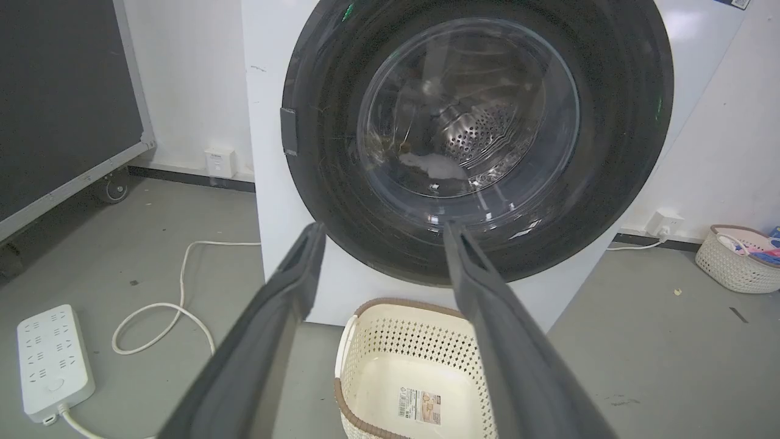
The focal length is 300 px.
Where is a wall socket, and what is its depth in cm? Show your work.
Location: (665, 218)
Edges: (656, 237), (671, 211)
Span in the image = sqrt((671 - 656)^2 + (237 - 211)^2) = 30 px
True span ≈ 10.6 cm
Depth = focal length * true span / span in the image = 300 * 10.6 / 30 = 106.0 cm
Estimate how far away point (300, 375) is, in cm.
58.8
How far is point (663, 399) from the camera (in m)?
0.632
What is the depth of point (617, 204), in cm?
40.4
